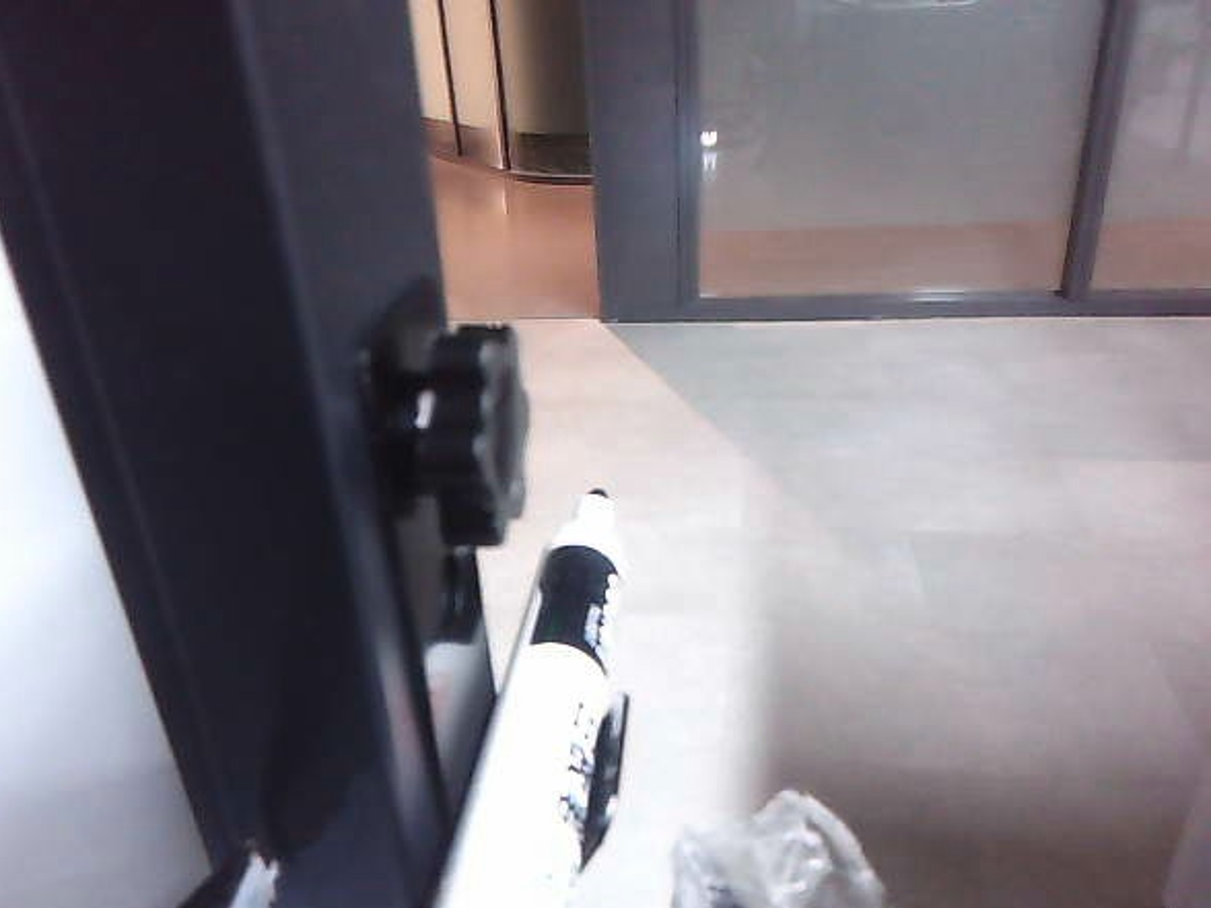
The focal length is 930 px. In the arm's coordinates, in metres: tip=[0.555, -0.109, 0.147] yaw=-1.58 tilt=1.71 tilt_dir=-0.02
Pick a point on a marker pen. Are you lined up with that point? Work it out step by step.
Marker pen: pixel (557, 711)
Spot straight below the gripper: (480, 886)
Offset right in the image ≈ 0.008 m
Offset up in the image ≈ 0.024 m
Image right, in the arm's axes = (cos(yaw), sin(yaw)) = (cos(-1.58), sin(-1.58)) = (-0.009, -1.000)
Image up, in the arm's axes = (-sin(yaw), cos(yaw)) = (1.000, -0.009)
Move = offset right × image right + offset up × image up = 0.008 × (-0.009, -1.000) + 0.024 × (1.000, -0.009) = (0.024, -0.008) m
New position = tip + move = (0.555, -0.109) + (0.024, -0.008) = (0.579, -0.117) m
Length of the move = √(0.024² + (-0.008)²) = 0.025 m
Lined up (within 0.02 m)? 0.025 ≥ 0.02, so no
